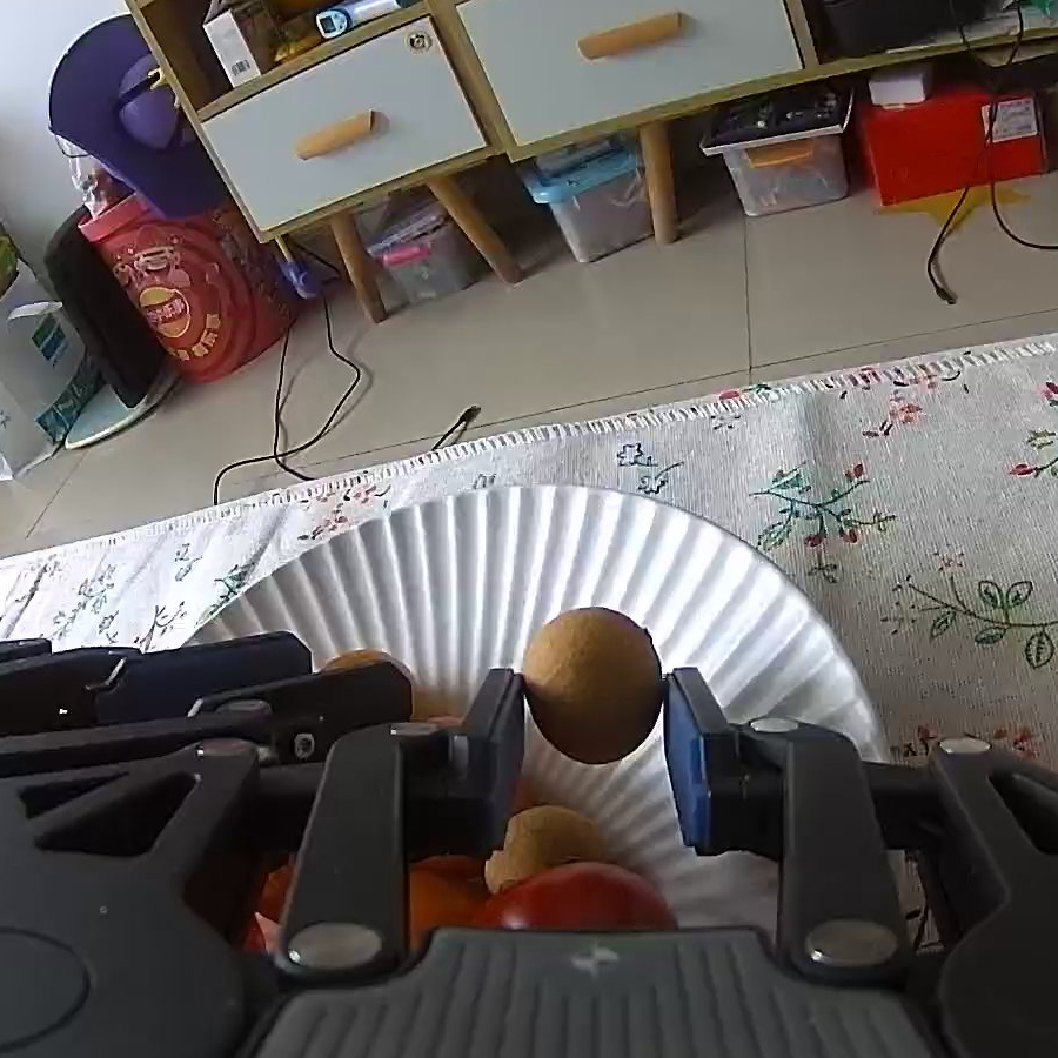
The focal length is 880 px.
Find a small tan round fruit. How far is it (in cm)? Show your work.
Position in the image: (595, 673)
Opposite edges: (580, 609), (609, 764)
Size in pixels = sqrt((609 - 580)**2 + (764 - 609)**2) = 158 px
Actual size ~ 2.6 cm
Depth = focal length * actual size / size in pixels = 880 * 2.6 / 158 = 14.5 cm
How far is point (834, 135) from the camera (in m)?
1.006
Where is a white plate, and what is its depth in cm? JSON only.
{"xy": [452, 582], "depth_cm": 22.8}
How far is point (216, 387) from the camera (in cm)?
132.2
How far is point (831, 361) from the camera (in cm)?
83.4
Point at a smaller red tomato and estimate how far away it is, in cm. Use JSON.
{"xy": [588, 895], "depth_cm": 12.9}
